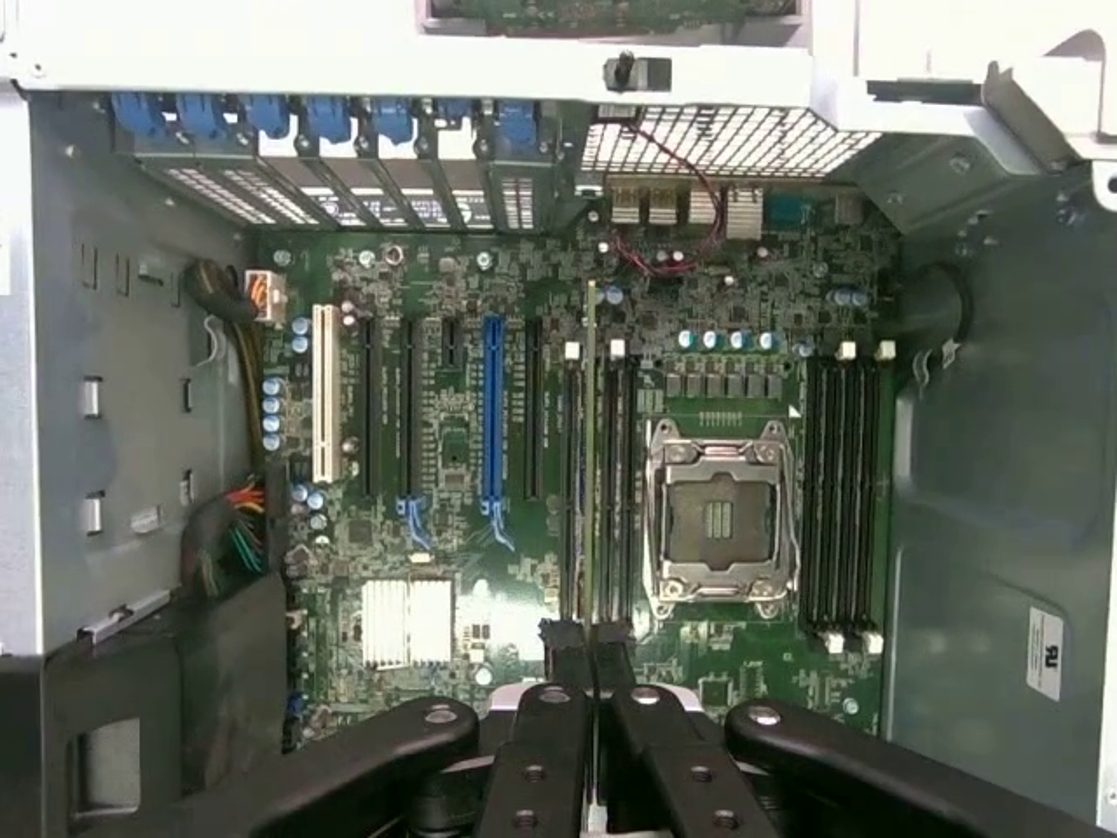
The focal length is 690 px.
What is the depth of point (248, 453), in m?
0.34
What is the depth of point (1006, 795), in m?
0.08
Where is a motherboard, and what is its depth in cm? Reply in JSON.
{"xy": [526, 428], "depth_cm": 34.3}
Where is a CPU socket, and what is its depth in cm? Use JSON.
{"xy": [719, 522], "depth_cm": 35.1}
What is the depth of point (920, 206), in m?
0.28
